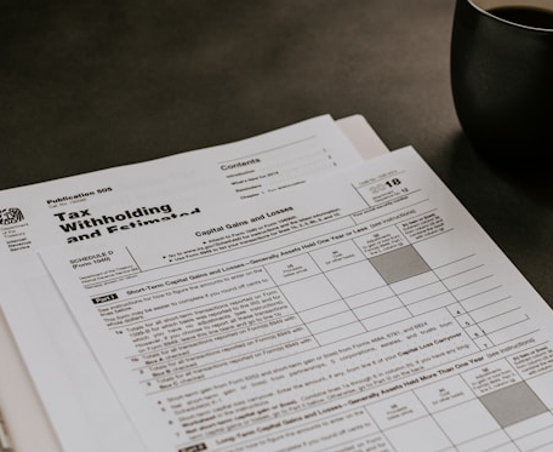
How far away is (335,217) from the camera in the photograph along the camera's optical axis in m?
0.72

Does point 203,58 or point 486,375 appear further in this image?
point 203,58

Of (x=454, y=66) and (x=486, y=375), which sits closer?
(x=486, y=375)

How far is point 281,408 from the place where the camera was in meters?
0.58

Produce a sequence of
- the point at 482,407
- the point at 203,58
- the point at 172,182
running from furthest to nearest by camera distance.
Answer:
the point at 203,58, the point at 172,182, the point at 482,407

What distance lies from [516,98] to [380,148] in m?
0.11

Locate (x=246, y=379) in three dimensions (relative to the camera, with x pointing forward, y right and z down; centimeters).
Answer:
(60, -2, 9)

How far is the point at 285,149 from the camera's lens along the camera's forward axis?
78cm

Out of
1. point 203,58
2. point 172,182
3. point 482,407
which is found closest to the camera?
point 482,407

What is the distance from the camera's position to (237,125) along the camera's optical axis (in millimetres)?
821

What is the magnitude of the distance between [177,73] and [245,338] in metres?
0.33

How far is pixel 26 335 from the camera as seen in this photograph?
0.62 meters

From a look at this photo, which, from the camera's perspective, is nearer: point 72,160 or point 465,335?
point 465,335

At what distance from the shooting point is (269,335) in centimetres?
63

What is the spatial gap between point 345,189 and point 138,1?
1.06ft

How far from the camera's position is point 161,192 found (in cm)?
74

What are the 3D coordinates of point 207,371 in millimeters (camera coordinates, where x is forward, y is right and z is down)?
(600, -41, 86)

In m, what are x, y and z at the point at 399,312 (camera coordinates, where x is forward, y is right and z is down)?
(0.65, 0.08, 0.06)

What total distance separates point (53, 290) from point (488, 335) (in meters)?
0.28

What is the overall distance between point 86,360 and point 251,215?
17 centimetres

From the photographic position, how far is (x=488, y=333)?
64cm

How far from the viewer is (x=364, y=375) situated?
61cm

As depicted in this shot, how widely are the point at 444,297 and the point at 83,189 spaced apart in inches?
10.7
